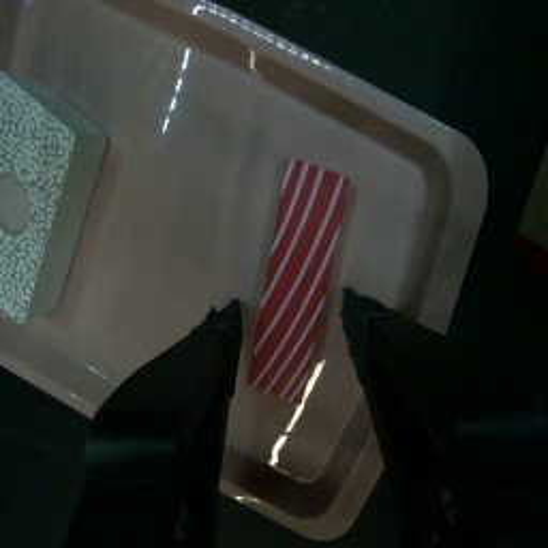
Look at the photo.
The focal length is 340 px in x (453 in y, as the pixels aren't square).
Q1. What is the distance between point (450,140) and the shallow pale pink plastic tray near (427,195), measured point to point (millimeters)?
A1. 19

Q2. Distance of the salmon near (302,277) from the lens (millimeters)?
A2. 148

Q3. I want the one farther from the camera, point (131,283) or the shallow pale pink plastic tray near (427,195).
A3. point (131,283)

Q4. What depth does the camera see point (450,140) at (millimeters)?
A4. 128

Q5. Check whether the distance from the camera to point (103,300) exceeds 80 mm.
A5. Yes

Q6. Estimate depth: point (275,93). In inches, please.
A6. 5.8

